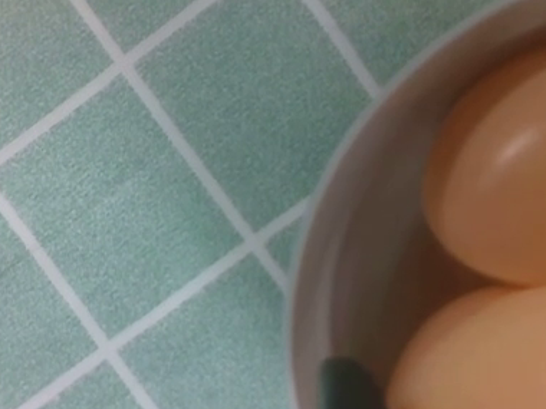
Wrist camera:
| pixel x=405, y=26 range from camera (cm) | 18.6 |
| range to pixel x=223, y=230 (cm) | 18.7 |
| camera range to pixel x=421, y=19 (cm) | 18.6 |
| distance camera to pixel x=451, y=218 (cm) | 15.5 |
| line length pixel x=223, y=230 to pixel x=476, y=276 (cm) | 5.3 |
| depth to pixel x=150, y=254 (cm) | 18.6 |
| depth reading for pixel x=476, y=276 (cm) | 17.8 |
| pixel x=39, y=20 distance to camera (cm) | 18.7 |
